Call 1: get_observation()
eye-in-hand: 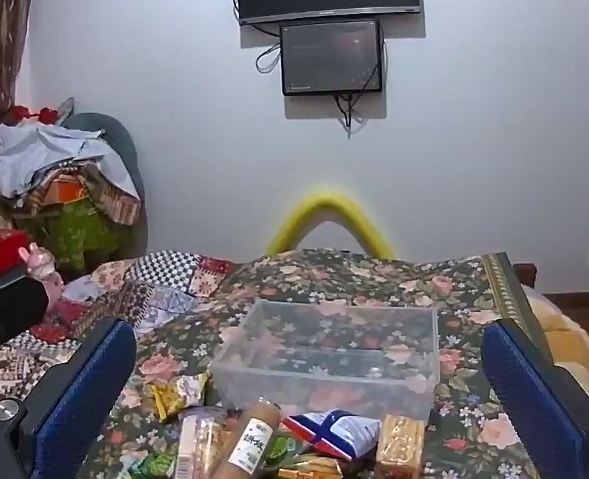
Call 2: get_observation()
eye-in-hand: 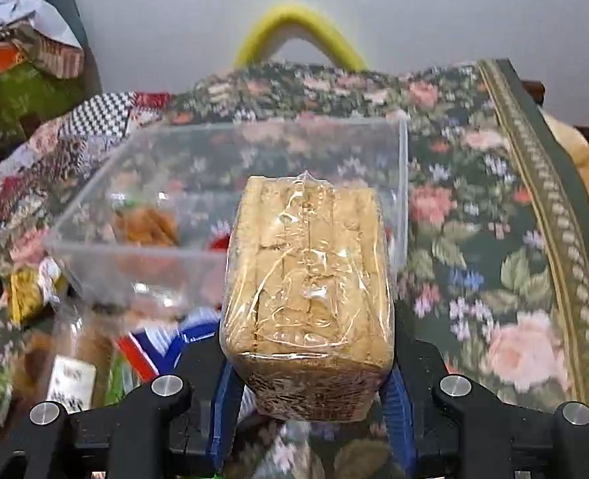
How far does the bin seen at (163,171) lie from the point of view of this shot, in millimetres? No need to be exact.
405

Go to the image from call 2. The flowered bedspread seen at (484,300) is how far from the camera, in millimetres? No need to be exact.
256

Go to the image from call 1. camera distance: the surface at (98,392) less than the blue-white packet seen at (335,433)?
yes

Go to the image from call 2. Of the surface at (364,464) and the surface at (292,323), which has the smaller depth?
surface at (292,323)

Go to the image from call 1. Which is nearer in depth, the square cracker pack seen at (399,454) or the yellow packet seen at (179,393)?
square cracker pack

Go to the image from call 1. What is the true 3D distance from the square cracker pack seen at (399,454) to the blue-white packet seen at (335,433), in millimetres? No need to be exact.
65

